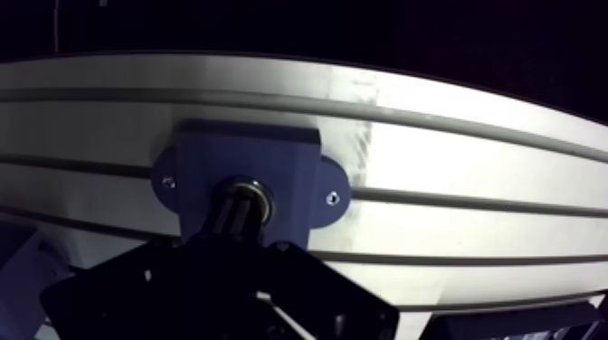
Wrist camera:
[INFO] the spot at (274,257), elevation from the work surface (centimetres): 8.6
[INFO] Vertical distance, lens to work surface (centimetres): 18.4
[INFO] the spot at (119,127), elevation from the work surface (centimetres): 0.0
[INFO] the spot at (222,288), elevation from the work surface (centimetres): 11.1
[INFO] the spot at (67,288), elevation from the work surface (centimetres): 11.6
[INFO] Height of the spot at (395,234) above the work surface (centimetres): 0.0
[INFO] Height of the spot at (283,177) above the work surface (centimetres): 2.4
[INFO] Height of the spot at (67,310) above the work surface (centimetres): 12.4
